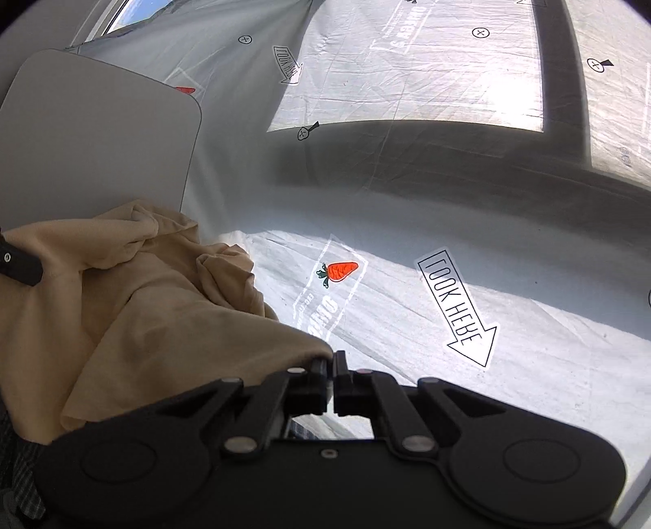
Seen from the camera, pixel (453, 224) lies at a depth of 13 inches.
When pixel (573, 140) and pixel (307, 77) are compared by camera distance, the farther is pixel (307, 77).
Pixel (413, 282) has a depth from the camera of 14 inches.
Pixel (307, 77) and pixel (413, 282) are 18 inches apart.
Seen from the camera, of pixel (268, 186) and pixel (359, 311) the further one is pixel (268, 186).
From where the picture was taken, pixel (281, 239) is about 20 inches away.
